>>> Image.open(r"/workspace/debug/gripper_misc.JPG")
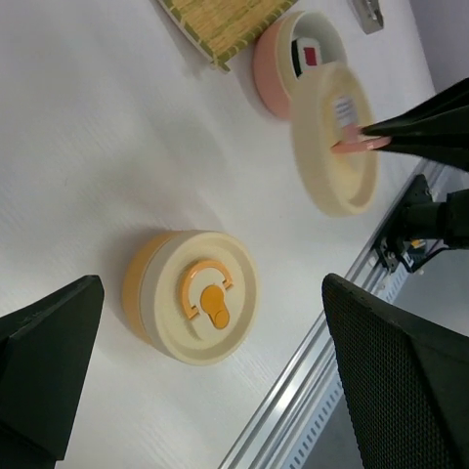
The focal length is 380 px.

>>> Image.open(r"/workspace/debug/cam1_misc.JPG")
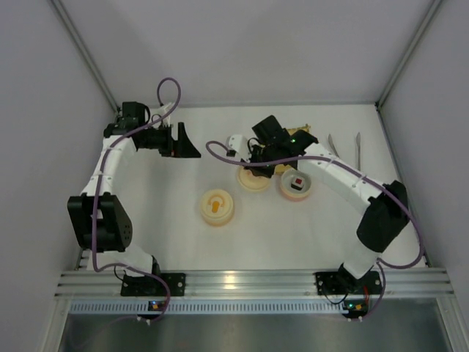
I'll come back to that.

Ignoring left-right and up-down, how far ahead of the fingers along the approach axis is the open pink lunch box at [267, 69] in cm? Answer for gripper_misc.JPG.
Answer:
32 cm
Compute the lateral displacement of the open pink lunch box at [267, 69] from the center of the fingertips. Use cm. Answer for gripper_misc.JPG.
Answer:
6 cm to the right
